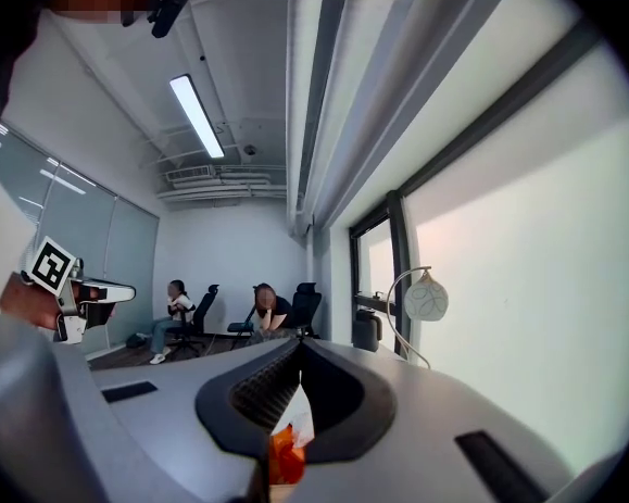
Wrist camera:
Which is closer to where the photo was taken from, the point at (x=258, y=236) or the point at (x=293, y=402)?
The point at (x=293, y=402).

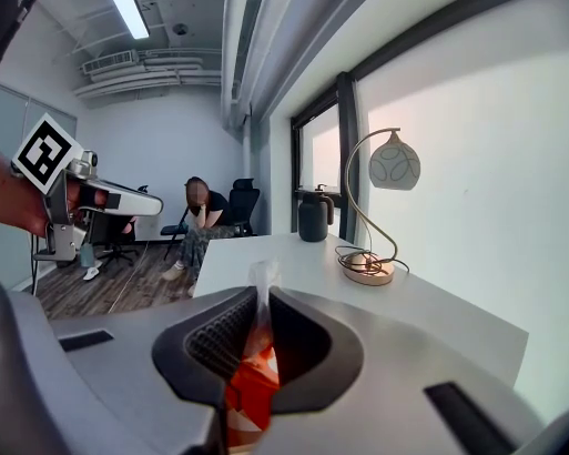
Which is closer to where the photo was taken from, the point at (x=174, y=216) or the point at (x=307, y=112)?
The point at (x=307, y=112).

